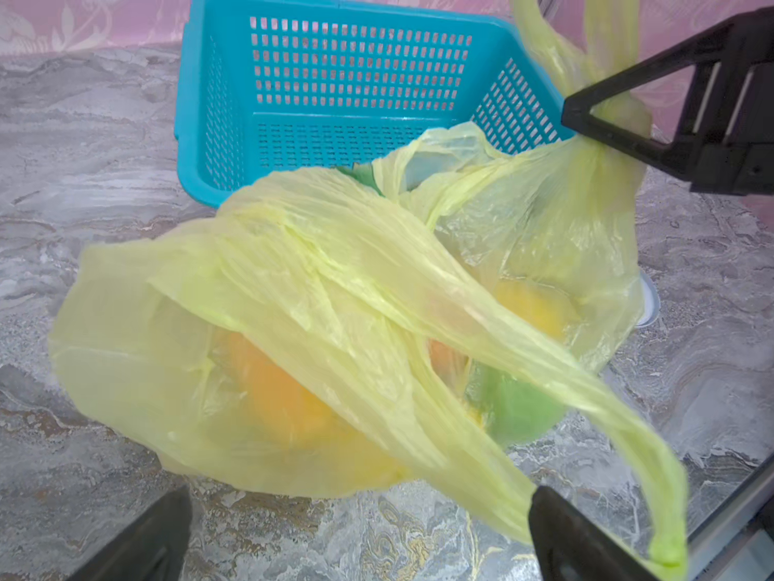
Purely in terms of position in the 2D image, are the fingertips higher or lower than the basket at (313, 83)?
lower

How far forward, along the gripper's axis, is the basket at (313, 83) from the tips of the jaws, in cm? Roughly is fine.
around 41 centimeters

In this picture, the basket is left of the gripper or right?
left

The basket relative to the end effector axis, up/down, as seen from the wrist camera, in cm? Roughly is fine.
up by 12 centimeters

